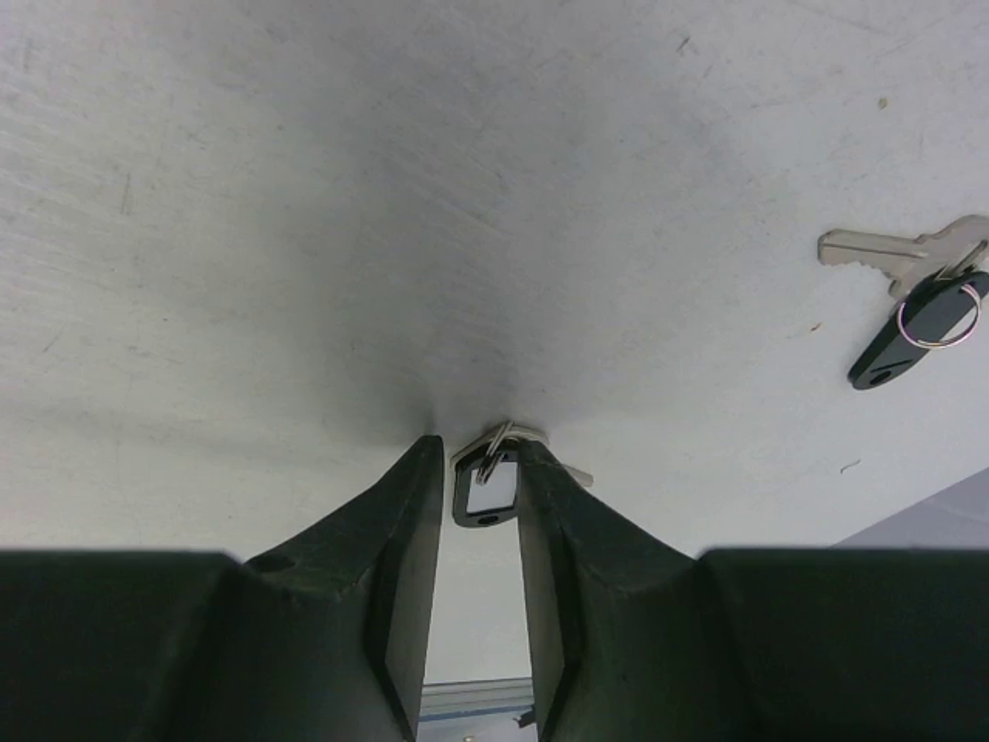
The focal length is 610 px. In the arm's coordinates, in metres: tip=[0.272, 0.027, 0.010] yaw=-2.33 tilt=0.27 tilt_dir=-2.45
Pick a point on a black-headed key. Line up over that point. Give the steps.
Black-headed key: pixel (482, 486)
Going straight down, the gripper lands at: (474, 430)
Gap right in the image ~ 0.001 m
Gap up in the image ~ -0.025 m
Image right, in the arm's axes = (cos(yaw), sin(yaw)) = (cos(-2.33), sin(-2.33)) = (-0.688, -0.725)
Image up, in the arm's axes = (-sin(yaw), cos(yaw)) = (0.725, -0.688)
Move = gap right * image right + gap up * image up = 0.001 * (-0.688, -0.725) + (-0.025) * (0.725, -0.688) = (-0.019, 0.016) m
Target = tip + move = (0.272, 0.027) + (-0.019, 0.016) = (0.253, 0.043) m
Length of the move = sqrt((-0.019)**2 + 0.016**2) = 0.025 m
Lined up before moving (within 0.02 m)? 0.025 >= 0.02, so no
